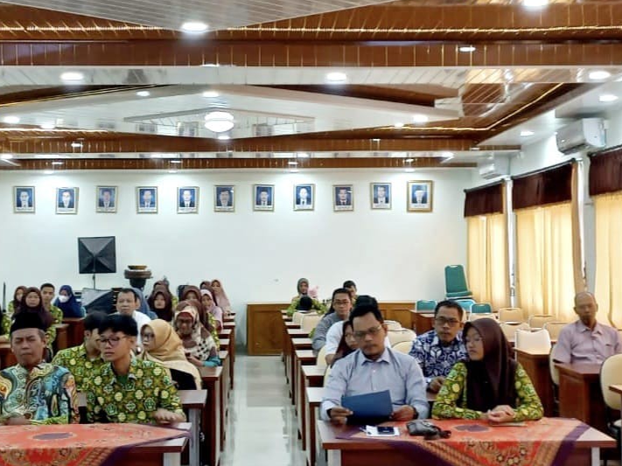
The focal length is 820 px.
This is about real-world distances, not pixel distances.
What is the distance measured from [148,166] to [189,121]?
522 cm

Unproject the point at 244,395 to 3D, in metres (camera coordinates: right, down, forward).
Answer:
(-0.86, 2.10, 10.58)

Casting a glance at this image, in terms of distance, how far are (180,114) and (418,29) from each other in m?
3.55

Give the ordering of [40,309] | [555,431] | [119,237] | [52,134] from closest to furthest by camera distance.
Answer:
[555,431]
[40,309]
[52,134]
[119,237]

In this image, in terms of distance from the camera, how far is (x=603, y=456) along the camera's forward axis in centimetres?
667

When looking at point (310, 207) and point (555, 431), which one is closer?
point (555, 431)

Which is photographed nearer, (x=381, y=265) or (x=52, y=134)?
(x=52, y=134)

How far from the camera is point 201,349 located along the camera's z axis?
298 inches

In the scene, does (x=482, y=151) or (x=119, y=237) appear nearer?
(x=482, y=151)

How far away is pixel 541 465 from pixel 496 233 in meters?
10.6

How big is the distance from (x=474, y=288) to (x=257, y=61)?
9.40m

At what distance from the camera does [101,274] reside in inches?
598

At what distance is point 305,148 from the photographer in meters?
12.6

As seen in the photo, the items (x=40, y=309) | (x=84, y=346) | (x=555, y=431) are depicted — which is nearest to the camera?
(x=555, y=431)

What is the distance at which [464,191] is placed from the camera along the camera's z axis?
15.9 m

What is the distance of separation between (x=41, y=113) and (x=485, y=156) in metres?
7.42

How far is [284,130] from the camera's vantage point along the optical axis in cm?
1088

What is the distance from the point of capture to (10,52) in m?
6.60

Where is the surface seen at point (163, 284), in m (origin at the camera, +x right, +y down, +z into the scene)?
(-1.83, 0.64, 10.09)

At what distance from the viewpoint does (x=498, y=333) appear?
176 inches

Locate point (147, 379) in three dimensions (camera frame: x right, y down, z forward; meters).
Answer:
(-0.89, 0.80, 4.46)

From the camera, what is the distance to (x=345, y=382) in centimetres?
471

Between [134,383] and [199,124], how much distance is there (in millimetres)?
6176
